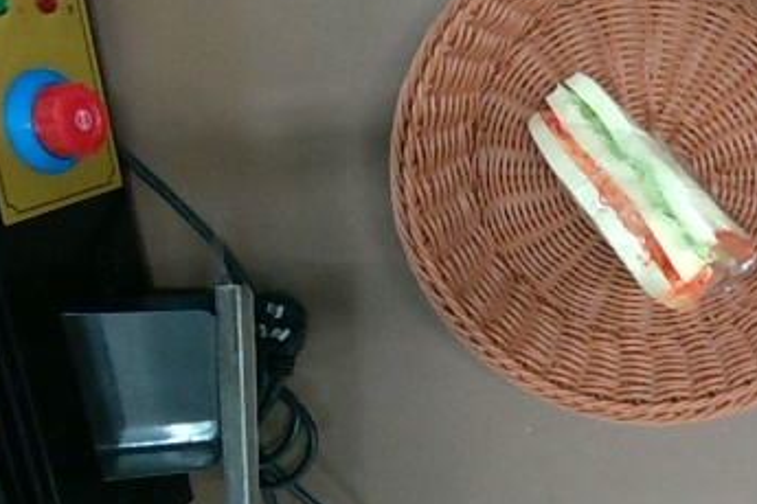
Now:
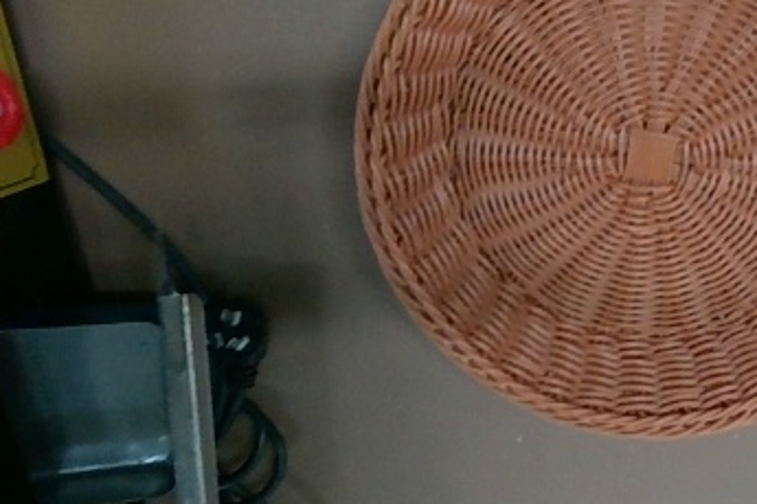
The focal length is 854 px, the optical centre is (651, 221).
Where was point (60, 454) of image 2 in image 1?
[121, 430]
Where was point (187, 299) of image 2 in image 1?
[240, 289]
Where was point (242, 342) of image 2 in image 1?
[283, 333]
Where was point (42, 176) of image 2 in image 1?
[117, 182]
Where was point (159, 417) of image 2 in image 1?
[209, 397]
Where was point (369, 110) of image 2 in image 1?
[404, 126]
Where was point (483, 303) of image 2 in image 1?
[499, 300]
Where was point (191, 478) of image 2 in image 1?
[237, 451]
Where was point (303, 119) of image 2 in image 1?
[345, 136]
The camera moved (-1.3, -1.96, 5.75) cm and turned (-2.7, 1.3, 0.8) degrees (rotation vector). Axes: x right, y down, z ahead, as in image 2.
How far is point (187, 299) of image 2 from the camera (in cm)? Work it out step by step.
Same point in image 1: (240, 289)
Lens distortion: small
Corrected for the turn = (240, 289) rotated by (2.7, -1.3, -0.8) degrees = (218, 255)
Parallax in y = 255 - 299 = -44 px
Pixels from centre = 255 - 221 = 34 px
Depth = (focal length × move down - pixels from centre × move ahead) / parallax = (854 × (-1.96) - 34 × 5.75) / (-44) = (-1673.84 - 195.5) / (-44) = -1869.34 / (-44) = 42.5 cm
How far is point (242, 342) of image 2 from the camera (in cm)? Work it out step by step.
Same point in image 1: (283, 333)
Lens distortion: small
Corrected for the turn = (283, 333) rotated by (2.7, -1.3, -0.8) degrees = (263, 298)
Parallax in y = 298 - 342 = -44 px
Pixels from centre = 298 - 221 = 77 px
Depth = (focal length × move down - pixels from centre × move ahead) / parallax = (854 × (-1.96) - 77 × 5.75) / (-44) = (-1673.84 - 442.75) / (-44) = -2116.59 / (-44) = 48.1 cm
